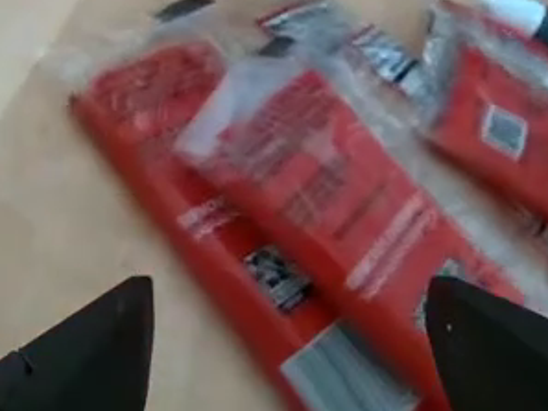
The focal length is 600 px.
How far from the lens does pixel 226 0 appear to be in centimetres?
19.1

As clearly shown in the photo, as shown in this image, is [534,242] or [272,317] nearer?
[272,317]

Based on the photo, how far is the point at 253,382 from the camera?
143mm

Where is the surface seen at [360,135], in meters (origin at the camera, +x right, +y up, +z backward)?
(0.023, 0.019, -0.162)

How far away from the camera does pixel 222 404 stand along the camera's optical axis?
5.40 inches

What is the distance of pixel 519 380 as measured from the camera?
0.080 meters

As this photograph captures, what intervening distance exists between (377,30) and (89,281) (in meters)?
0.135

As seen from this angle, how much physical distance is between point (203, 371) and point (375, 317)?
0.042 m

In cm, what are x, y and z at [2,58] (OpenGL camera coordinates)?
(-7.1, 3.9, -15.1)

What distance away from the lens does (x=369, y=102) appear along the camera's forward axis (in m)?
0.173

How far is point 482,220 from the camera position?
0.169 m

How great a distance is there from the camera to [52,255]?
135 millimetres

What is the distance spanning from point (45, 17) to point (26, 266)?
0.240 feet

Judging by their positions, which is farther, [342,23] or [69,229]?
[342,23]

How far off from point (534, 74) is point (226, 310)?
13.4cm

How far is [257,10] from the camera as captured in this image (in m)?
0.192

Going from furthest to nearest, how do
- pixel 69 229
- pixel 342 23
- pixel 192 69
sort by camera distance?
pixel 342 23, pixel 192 69, pixel 69 229

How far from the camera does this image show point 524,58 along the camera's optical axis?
0.696ft

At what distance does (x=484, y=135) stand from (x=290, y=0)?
0.257ft

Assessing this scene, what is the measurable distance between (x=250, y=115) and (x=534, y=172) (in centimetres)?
8.2

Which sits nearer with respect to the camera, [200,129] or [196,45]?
[200,129]

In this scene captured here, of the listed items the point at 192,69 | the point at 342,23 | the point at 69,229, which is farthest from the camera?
the point at 342,23

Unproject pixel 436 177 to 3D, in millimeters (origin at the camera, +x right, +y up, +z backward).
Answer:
(44, 8, -168)
